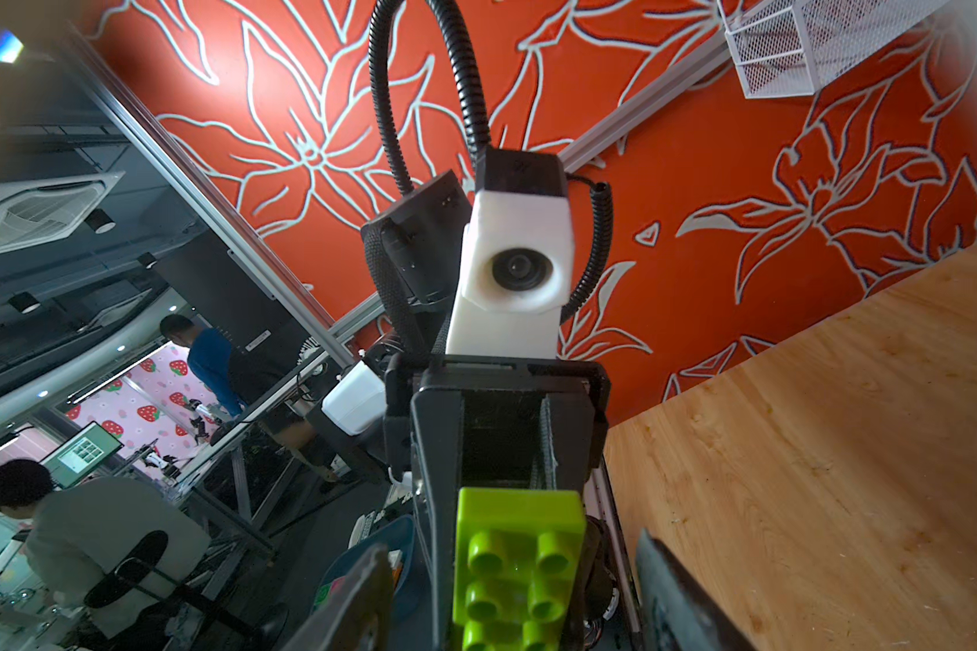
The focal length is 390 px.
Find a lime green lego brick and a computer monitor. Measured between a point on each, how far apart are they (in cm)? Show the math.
Lime green lego brick: pixel (521, 530), depth ≈ 9.3 cm
Computer monitor: pixel (80, 455), depth ≈ 236.5 cm
Offset across the image ≈ 271.9 cm
Depth offset = 236.5 - 9.3 = 227.2 cm
Distance = sqrt(offset across the image^2 + depth offset^2) = sqrt(271.9^2 + 227.2^2) = 354.3 cm
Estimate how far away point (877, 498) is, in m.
0.421
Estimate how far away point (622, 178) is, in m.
0.597
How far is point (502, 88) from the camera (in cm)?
54.3
